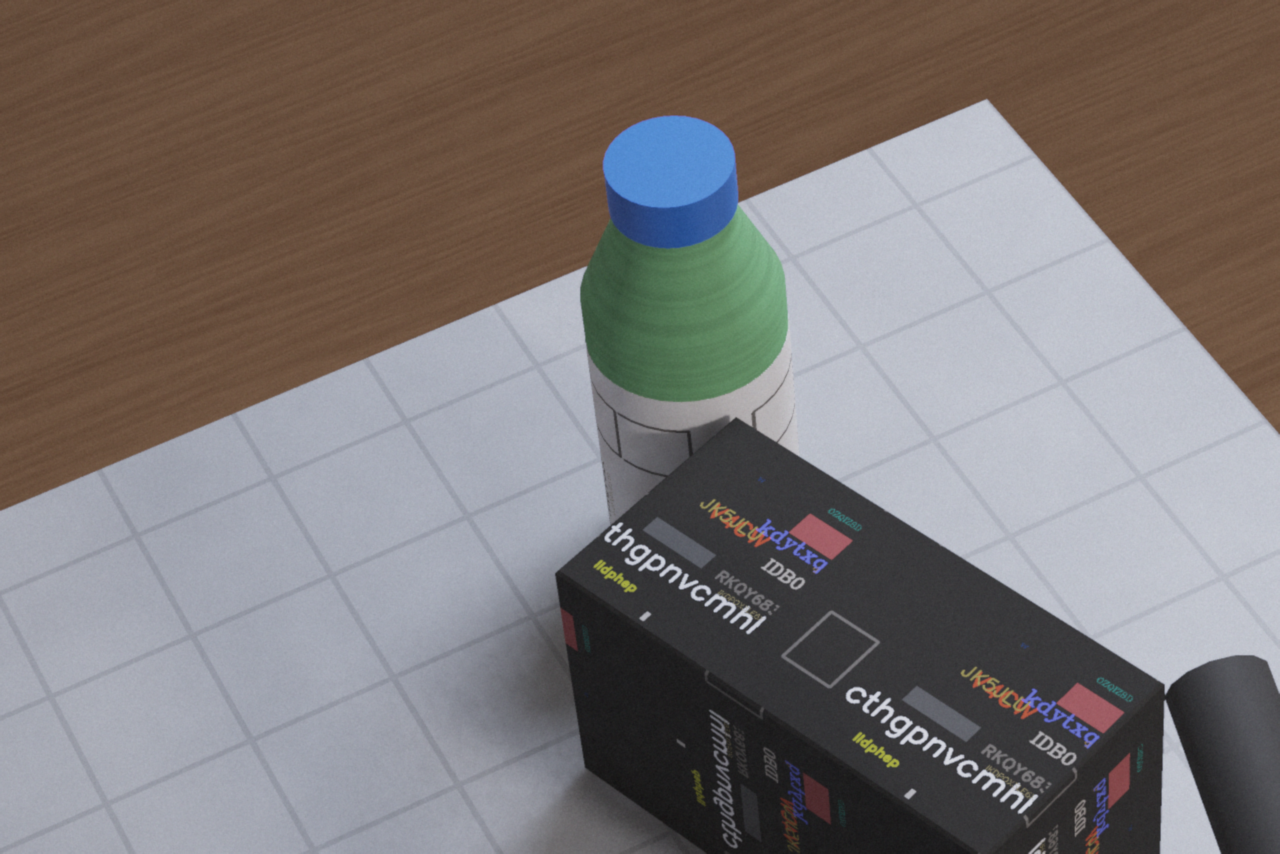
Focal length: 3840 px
### depth check: point x=811, y=520 beyond point x=509, y=337? Answer yes or no.
No

### Looking at this photo, what's the depth of the bottle at x=680, y=309? A rough figure will do.
~88 cm

### Quick one: depth of point x=1200, y=820? A rough figure will do.
~90 cm

### What's the distance from my viewpoint to point x=329, y=542? A rough figure will do.
~99 cm

### how far point x=392, y=847 from the bottle at x=680, y=309
A rough figure will do.
~15 cm

### Tell me the distance from the camera to point x=392, y=847. A rough figure will do.
~92 cm

